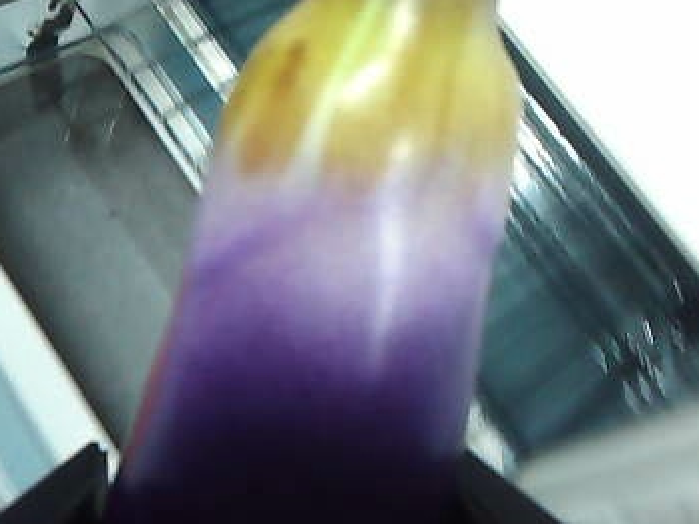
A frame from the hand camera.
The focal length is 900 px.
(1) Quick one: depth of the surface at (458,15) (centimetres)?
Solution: About 9.8 centimetres.
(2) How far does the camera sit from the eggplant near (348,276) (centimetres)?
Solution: About 9.1 centimetres.
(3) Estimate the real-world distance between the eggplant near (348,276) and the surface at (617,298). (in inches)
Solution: About 11.4 inches.
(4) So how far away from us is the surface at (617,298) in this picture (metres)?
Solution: About 0.362 metres.
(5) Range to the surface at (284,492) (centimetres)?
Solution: About 9.1 centimetres.
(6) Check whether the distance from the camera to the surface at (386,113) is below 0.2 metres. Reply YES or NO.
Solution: YES.
